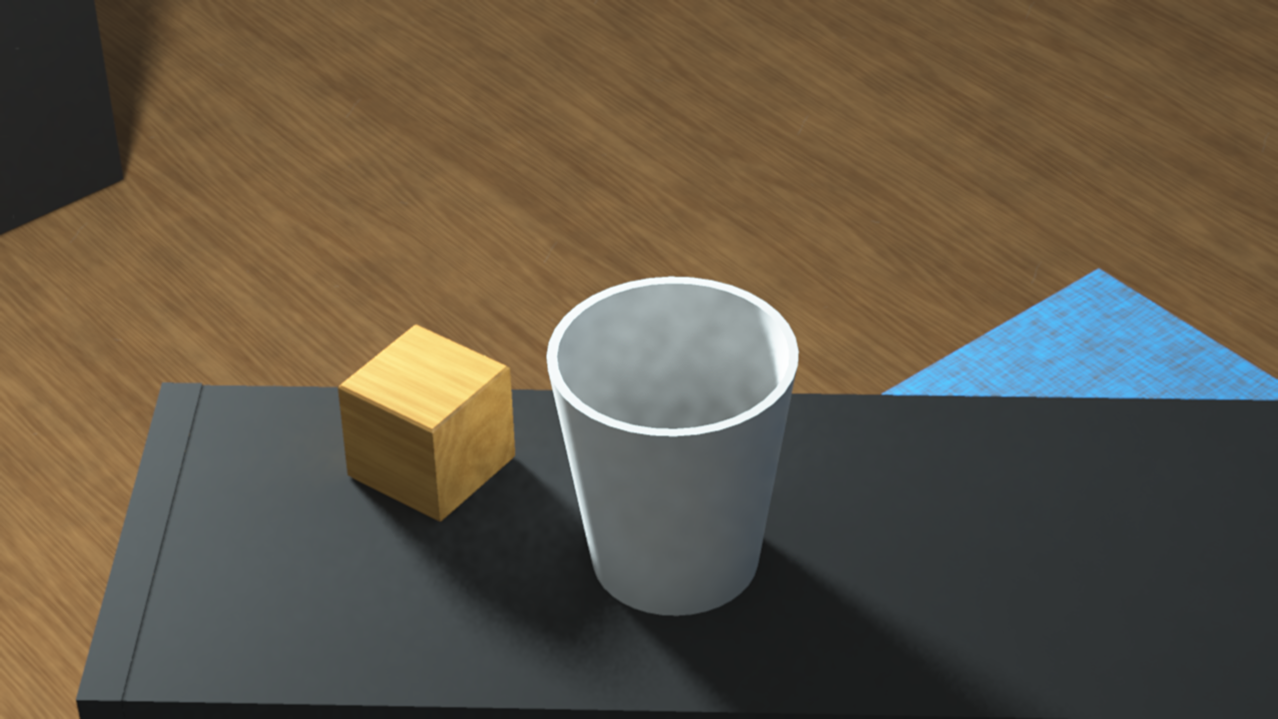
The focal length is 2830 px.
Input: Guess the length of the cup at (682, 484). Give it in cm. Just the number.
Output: 10.7
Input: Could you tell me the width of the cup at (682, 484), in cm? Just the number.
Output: 7.0
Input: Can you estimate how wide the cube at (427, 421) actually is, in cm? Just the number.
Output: 6.4
